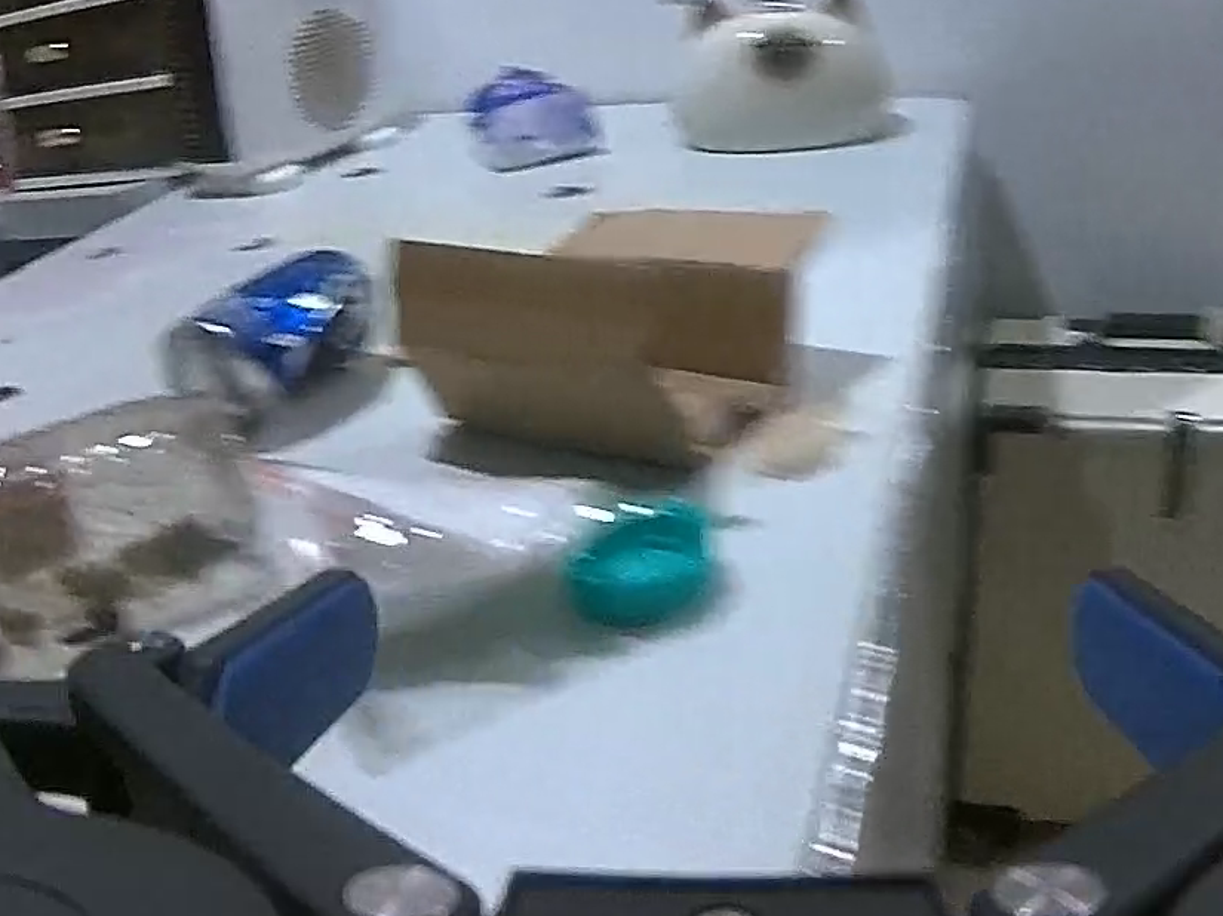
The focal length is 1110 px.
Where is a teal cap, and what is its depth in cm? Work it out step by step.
Pixel: (641, 565)
Edges: (562, 579), (715, 552)
Size in the image = √((715 − 562)² + (579 − 552)²) = 155 px
True size ≈ 4.7 cm
Distance from the camera = focal length × true size ÷ size in the image = 1110 × 4.7 ÷ 155 = 33.7 cm
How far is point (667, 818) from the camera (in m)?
0.245
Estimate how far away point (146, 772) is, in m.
0.068
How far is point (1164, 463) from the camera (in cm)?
84.2
